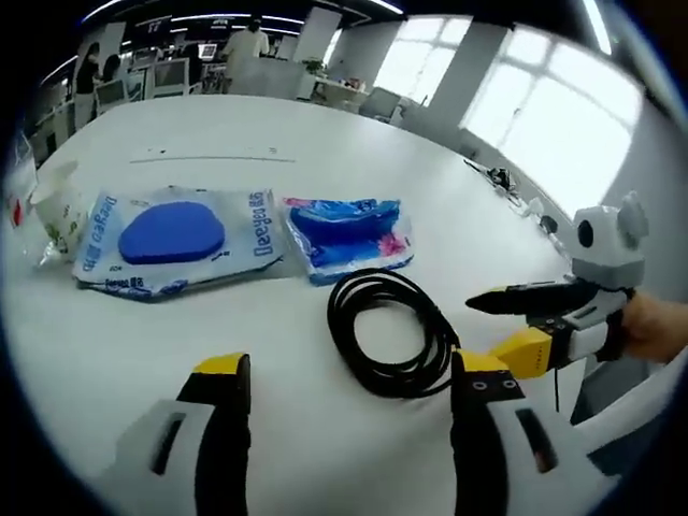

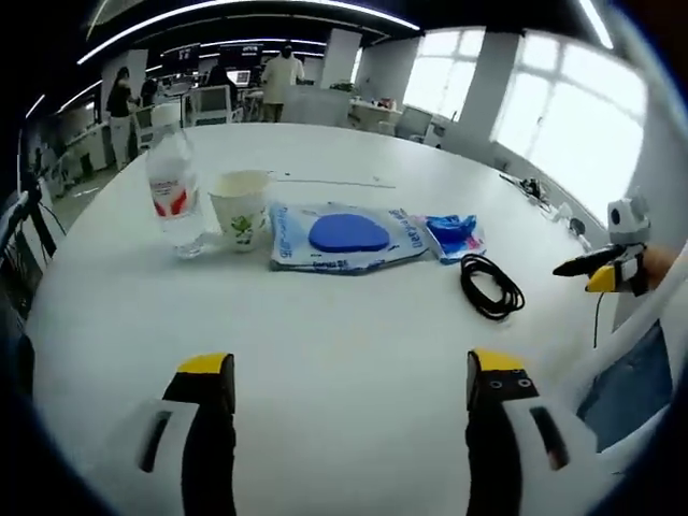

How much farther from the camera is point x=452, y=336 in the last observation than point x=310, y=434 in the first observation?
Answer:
11.8 cm
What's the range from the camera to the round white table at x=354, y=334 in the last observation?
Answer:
around 20.9 cm
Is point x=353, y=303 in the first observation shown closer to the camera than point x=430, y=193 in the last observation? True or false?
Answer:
true
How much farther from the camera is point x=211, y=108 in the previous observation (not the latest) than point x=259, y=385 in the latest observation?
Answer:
29.3 cm
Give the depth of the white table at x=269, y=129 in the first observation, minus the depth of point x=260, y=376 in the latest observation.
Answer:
25.4 cm
